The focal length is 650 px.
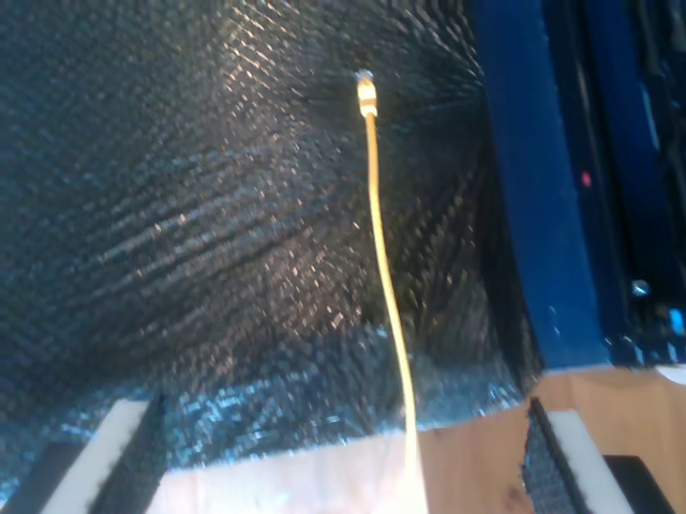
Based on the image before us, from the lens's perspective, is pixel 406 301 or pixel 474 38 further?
pixel 474 38

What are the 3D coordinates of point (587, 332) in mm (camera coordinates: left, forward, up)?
(-184, 509, -61)

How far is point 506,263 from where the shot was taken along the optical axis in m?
0.474

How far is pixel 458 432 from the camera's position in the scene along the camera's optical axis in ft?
1.635

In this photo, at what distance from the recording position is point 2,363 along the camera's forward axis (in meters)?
0.446

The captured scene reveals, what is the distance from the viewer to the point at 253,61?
1.632ft

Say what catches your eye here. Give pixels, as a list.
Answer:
- cable (386, 280)

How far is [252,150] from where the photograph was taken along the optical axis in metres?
0.484

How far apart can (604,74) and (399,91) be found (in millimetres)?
158

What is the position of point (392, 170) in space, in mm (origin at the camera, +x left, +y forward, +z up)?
(-31, 488, 63)

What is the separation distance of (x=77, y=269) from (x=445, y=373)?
26.6cm

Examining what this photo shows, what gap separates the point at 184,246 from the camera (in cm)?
46.7

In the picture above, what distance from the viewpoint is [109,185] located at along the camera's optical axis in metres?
0.472

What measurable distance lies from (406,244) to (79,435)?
10.18 inches

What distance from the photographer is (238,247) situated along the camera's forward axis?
1.540 ft

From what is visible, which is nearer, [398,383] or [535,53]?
[398,383]

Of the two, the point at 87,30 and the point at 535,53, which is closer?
the point at 87,30

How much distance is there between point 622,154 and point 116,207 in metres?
0.373
